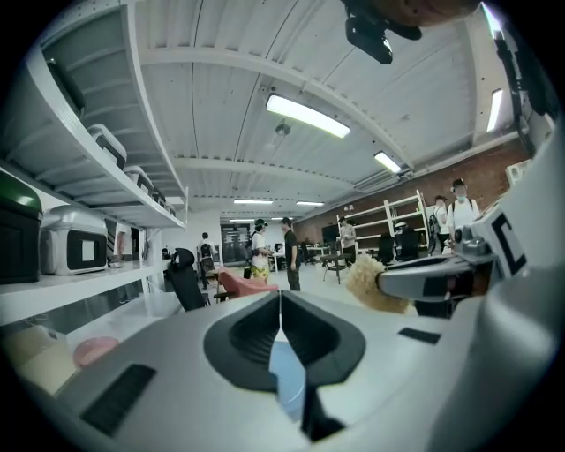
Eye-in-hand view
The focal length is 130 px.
| larger camera distance pixel [384, 258] or the sponge @ [373, 285] | Pixel [384, 258] |
| larger camera distance pixel [358, 199] or pixel [239, 155] | Pixel [358, 199] |
| larger camera distance pixel [340, 193] or pixel [398, 188] | Pixel [340, 193] |
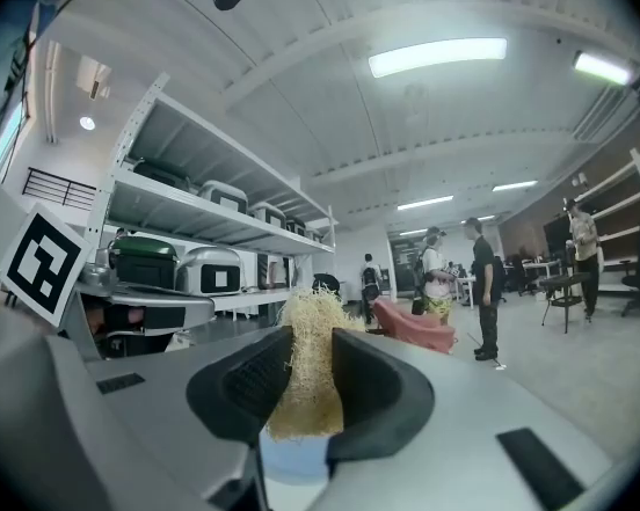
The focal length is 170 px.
| larger camera distance pixel [248, 342] or pixel [312, 236] | Pixel [312, 236] |
| larger camera distance pixel [270, 157] or the sponge @ [308, 377] | Pixel [270, 157] |
| larger camera distance pixel [339, 82] or pixel [375, 154] | Pixel [375, 154] |
